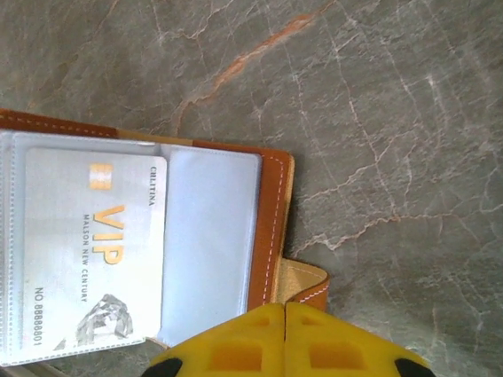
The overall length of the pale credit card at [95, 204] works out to 7.7 cm.
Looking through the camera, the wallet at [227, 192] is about 13.7 cm away.
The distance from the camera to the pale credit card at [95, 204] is 12.9 cm.
